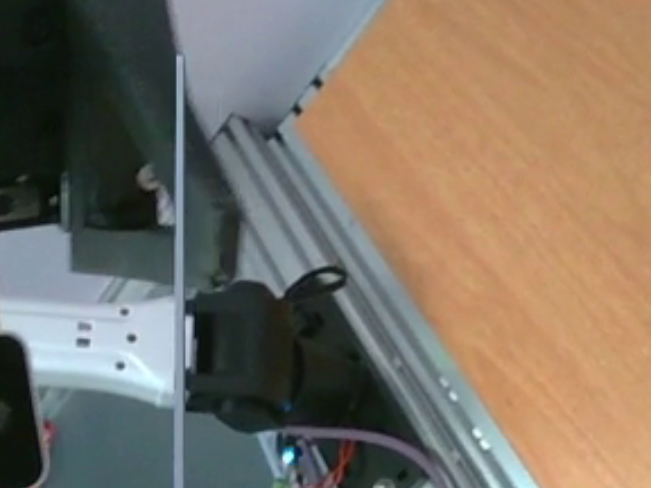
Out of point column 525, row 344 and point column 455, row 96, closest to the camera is point column 525, row 344.
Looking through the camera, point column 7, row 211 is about 21 cm away.
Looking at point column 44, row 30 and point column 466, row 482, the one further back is point column 466, row 482.
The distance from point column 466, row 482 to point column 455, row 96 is 27 cm.
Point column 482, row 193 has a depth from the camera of 63 cm.
